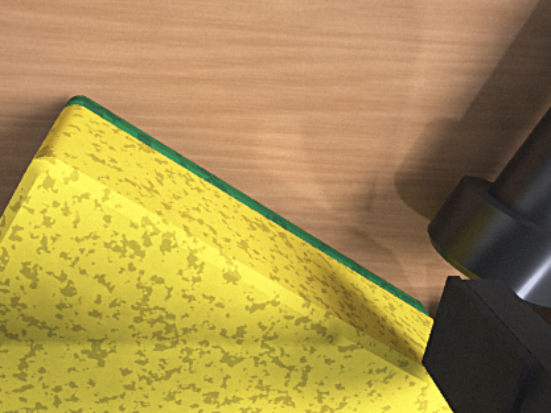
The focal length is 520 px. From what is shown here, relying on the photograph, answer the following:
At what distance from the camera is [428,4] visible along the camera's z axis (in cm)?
11.7

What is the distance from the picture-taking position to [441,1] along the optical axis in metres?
0.12

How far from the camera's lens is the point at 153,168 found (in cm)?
10.2

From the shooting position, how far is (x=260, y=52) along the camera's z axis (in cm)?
11.4

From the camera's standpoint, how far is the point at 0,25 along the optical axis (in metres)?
0.10

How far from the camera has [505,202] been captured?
4.72 inches

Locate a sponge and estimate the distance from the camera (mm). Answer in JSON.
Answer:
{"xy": [171, 319], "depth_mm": 94}

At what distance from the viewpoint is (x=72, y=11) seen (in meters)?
0.10
